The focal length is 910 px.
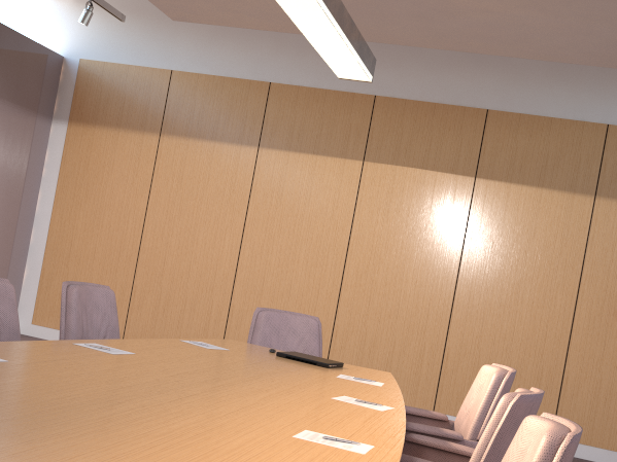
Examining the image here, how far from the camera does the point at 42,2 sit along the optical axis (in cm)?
986

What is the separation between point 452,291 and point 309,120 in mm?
2199

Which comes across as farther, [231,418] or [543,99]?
[543,99]

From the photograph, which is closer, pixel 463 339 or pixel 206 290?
pixel 463 339

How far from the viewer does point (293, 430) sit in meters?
2.93

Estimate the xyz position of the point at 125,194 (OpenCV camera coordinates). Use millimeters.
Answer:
(-1930, -379, 9541)

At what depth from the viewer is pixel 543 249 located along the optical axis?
856 cm

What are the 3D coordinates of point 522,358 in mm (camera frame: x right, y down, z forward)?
(1976, 1182, 8523)

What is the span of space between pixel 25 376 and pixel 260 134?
644 cm

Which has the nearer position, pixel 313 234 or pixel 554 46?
pixel 554 46

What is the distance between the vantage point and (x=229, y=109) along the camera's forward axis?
935 cm

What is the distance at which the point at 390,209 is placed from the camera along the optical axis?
8900 mm

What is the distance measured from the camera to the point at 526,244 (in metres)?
8.59

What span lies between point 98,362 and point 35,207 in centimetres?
655

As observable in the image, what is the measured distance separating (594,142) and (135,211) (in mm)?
4576

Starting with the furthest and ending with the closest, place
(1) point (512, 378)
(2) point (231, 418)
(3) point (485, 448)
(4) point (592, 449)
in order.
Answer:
1. (4) point (592, 449)
2. (1) point (512, 378)
3. (3) point (485, 448)
4. (2) point (231, 418)

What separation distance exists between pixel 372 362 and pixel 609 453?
7.44ft

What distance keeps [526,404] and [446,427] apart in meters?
1.49

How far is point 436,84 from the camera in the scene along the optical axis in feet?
29.2

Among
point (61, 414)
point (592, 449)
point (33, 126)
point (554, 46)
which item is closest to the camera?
point (61, 414)

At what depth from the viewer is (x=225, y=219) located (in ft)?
30.4

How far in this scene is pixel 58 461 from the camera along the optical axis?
2008 mm

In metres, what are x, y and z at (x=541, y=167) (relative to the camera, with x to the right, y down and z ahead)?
(2.16, -0.59, 8.62)
